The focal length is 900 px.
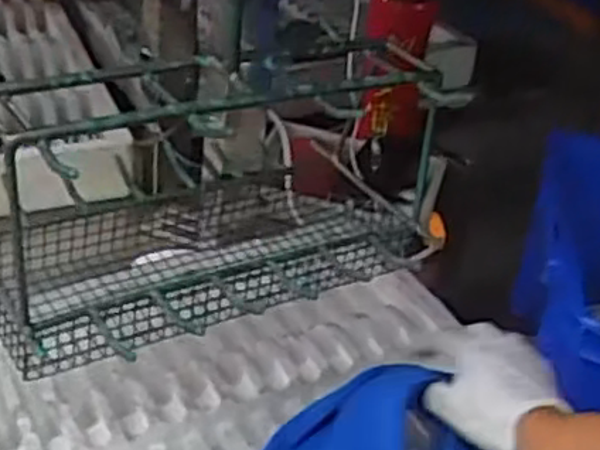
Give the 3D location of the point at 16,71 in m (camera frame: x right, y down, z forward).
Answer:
(-0.427, -0.231, 1.320)

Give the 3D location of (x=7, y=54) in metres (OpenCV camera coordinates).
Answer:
(-0.436, -0.255, 1.305)

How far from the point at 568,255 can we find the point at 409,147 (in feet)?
1.105

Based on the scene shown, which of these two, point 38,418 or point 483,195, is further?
point 483,195

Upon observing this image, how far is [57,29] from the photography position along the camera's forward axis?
1.378 m

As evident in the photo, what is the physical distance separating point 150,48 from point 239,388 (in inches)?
17.66

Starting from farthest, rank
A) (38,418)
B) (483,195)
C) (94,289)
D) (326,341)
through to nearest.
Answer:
(483,195)
(326,341)
(38,418)
(94,289)

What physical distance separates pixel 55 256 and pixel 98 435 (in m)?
0.215

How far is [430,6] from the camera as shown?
48.07 inches

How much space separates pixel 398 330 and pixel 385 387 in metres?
0.135

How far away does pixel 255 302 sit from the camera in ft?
2.022

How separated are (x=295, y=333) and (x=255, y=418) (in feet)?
0.314

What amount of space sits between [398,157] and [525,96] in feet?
1.362

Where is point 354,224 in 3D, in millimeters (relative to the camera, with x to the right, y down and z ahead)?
(43, -1, 732)

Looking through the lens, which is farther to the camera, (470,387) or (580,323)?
(580,323)

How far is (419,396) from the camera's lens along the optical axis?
709 mm

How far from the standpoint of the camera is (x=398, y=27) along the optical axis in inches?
45.99

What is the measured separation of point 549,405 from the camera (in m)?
0.635

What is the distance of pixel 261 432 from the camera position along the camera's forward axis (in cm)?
83.8

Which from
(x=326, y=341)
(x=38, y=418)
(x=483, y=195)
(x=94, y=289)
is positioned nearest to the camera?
(x=94, y=289)

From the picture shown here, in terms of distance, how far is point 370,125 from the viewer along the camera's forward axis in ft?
3.665

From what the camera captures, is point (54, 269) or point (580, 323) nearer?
point (54, 269)

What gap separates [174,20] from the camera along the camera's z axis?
41.06 inches
